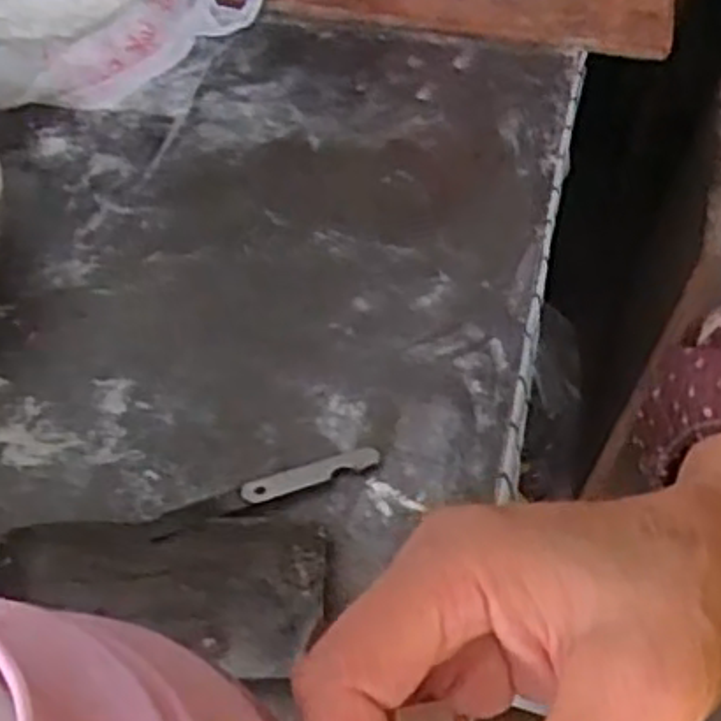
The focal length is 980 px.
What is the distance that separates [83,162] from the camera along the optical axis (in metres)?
0.819

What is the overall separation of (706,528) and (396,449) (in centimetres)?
39.5

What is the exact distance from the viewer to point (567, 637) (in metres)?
0.221

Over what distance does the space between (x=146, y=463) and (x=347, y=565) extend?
0.149 metres

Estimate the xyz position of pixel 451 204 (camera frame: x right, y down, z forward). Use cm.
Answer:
(7.2, -12.2, 78.6)

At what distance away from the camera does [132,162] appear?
0.816 m

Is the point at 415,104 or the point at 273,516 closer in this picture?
the point at 273,516

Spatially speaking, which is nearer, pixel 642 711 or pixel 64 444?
pixel 642 711

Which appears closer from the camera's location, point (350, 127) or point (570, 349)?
point (350, 127)

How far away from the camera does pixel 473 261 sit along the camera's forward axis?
744mm

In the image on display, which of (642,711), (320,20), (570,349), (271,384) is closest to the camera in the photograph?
(642,711)

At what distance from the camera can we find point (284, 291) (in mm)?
732

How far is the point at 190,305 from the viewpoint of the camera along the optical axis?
719mm

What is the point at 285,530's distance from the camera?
0.578 meters

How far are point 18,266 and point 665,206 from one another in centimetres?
114.2

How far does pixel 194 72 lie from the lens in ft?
2.971

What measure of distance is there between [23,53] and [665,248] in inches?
43.50

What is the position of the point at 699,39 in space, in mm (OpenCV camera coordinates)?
(489, -460, 1440)

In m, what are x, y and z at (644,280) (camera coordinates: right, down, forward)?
(0.477, -0.133, 1.648)

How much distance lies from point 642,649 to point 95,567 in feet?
1.390

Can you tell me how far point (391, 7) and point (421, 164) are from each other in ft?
0.736

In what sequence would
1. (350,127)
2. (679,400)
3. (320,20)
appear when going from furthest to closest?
(320,20)
(350,127)
(679,400)

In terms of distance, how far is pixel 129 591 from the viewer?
558 millimetres
